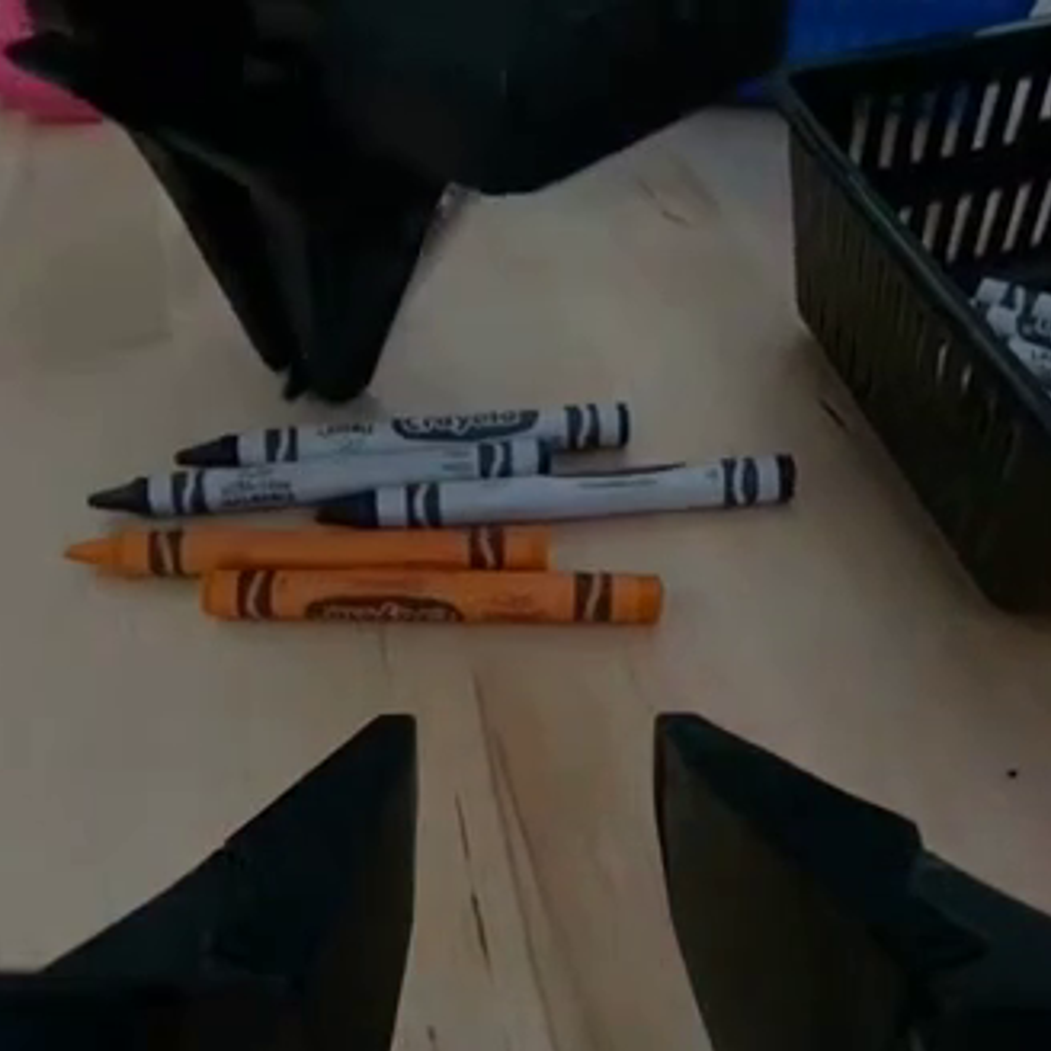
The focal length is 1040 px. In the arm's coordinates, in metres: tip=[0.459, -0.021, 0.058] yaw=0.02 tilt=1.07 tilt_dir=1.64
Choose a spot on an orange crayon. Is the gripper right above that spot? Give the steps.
Orange crayon: at (257, 594)
Spot straight below the gripper: (569, 969)
Gap right in the image ≈ -0.053 m
Gap up in the image ≈ 0.066 m
Image right, in the arm's axes = (cos(yaw), sin(yaw)) = (cos(0.02), sin(0.02)) = (1.000, 0.020)
Image up, in the arm's axes = (-sin(yaw), cos(yaw)) = (-0.020, 1.000)
Move = gap right × image right + gap up × image up = -0.053 × (1.000, 0.020) + 0.066 × (-0.020, 1.000) = (-0.054, 0.065) m
Target = tip + move = (0.459, -0.021) + (-0.054, 0.065) = (0.405, 0.044) m
Length of the move = √((-0.054)² + 0.065²) = 0.085 m
Lined up (within 0.02 m)? 0.085 ≥ 0.02, so no
